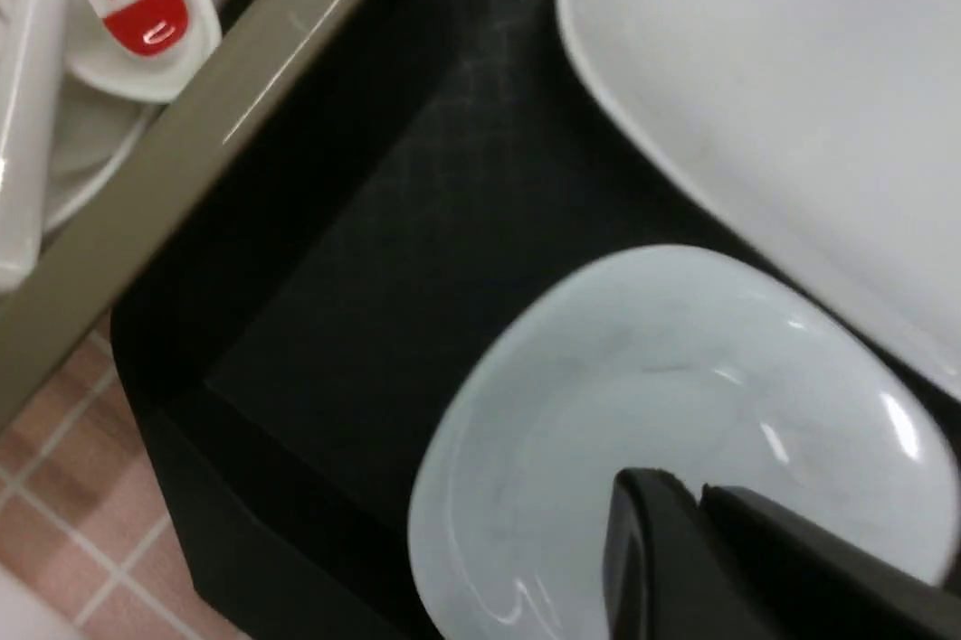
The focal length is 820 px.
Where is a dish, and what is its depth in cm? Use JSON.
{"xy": [662, 378], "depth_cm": 23.3}
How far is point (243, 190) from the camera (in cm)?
23.3
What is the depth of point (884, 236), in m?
0.234
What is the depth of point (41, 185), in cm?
17.0
